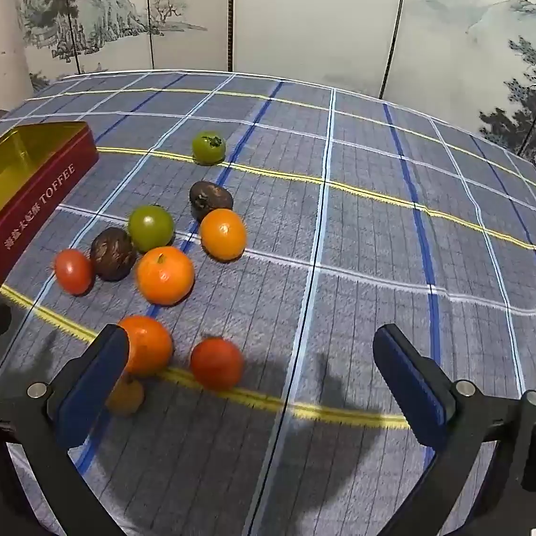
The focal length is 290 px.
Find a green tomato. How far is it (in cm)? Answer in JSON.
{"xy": [149, 226], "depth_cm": 21.1}
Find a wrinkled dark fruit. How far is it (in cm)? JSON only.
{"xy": [112, 250], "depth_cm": 19.6}
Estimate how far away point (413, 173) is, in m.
0.326
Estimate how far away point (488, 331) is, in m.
0.182
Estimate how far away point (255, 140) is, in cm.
35.2
